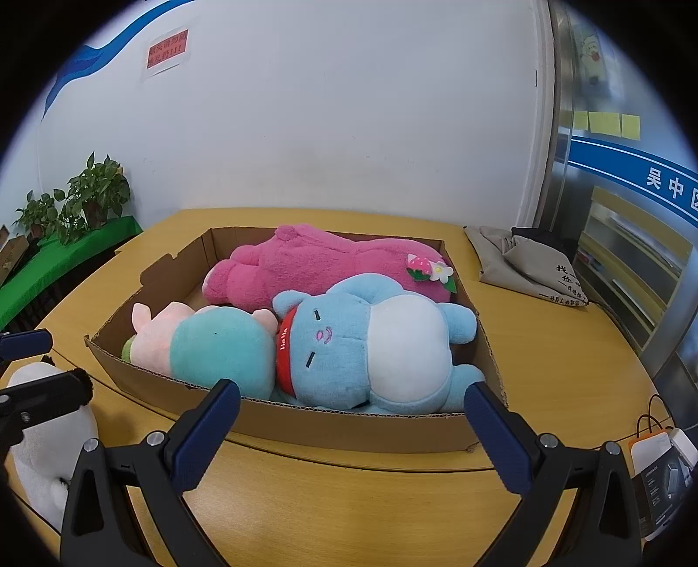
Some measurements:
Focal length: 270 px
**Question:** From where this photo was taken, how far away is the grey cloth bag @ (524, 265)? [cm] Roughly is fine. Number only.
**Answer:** 52

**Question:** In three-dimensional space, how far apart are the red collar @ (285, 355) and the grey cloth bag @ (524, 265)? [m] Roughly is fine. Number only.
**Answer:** 0.56

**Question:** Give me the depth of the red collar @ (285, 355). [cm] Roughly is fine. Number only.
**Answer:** 23

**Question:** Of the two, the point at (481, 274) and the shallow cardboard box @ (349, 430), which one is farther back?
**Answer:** point at (481, 274)

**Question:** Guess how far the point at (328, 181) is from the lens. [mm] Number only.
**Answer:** 829

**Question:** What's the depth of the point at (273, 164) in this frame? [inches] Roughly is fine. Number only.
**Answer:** 32

